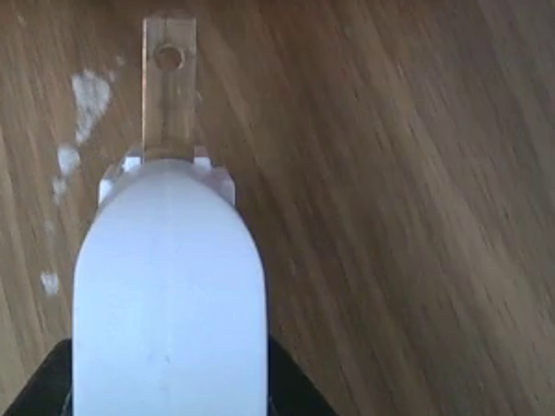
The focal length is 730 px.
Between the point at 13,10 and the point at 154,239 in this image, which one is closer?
the point at 154,239

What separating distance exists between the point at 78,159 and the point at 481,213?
0.249ft

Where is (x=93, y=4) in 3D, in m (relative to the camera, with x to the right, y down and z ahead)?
(-0.036, -0.040, 0.138)

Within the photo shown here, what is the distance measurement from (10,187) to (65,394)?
0.064 meters

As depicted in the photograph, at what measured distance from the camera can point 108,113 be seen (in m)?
0.134

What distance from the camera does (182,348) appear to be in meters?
0.060

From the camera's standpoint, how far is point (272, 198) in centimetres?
13.7

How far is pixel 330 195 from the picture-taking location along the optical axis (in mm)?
139

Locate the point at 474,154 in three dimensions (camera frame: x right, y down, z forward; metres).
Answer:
(0.037, -0.011, 0.144)

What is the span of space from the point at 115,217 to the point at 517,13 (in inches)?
4.55

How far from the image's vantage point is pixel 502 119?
147 millimetres

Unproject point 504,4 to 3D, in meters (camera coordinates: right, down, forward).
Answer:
(0.045, -0.041, 0.151)

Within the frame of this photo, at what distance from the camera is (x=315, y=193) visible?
0.453 ft

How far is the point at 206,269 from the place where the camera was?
0.202 ft

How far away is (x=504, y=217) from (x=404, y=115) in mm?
26

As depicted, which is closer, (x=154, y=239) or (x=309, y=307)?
(x=154, y=239)

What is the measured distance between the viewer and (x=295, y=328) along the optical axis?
13.3 cm

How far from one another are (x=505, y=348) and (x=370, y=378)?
2.5 centimetres

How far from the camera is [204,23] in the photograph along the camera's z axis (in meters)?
0.141

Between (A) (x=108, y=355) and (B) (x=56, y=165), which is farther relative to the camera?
(B) (x=56, y=165)

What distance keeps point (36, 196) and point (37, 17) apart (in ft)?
0.119
